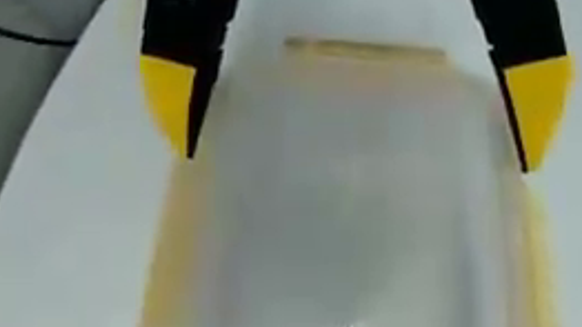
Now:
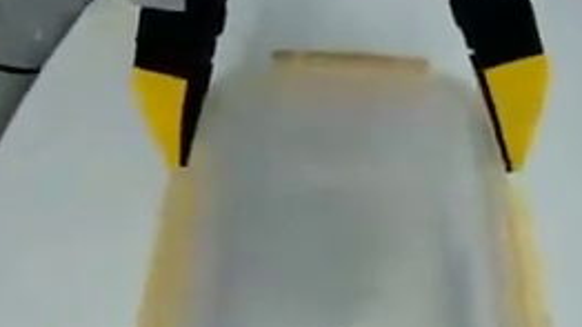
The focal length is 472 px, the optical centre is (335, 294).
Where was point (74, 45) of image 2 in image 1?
[106, 20]
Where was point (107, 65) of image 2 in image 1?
hidden
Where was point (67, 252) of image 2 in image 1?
[120, 229]
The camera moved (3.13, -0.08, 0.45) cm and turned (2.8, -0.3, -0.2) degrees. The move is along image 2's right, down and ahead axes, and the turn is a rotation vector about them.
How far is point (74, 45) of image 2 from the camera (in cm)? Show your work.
In image 1: (106, 20)
Lens distortion: too large to triangulate
Estimated depth ~ 28.4 cm
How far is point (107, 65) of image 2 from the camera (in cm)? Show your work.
In image 1: hidden, so can't triangulate
Estimated depth ~ 27.1 cm
